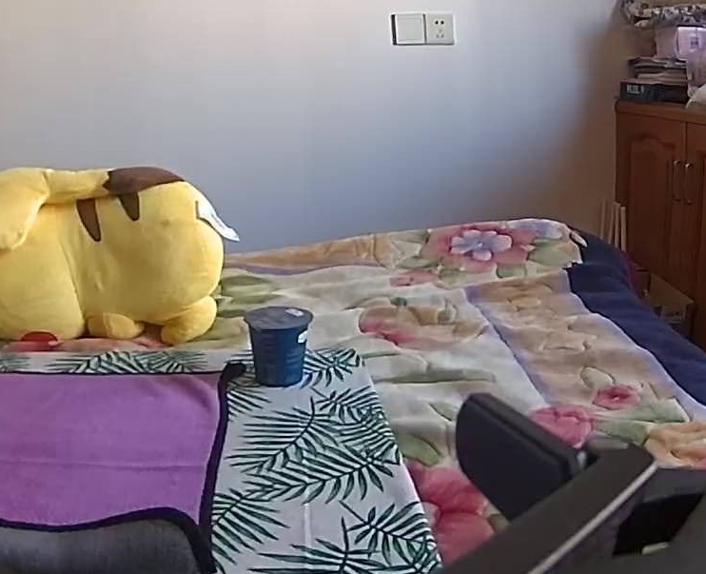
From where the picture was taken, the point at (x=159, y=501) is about 48.3 centimetres away.
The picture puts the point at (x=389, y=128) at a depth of 186.4 centimetres.
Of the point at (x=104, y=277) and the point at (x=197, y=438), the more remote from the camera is the point at (x=104, y=277).
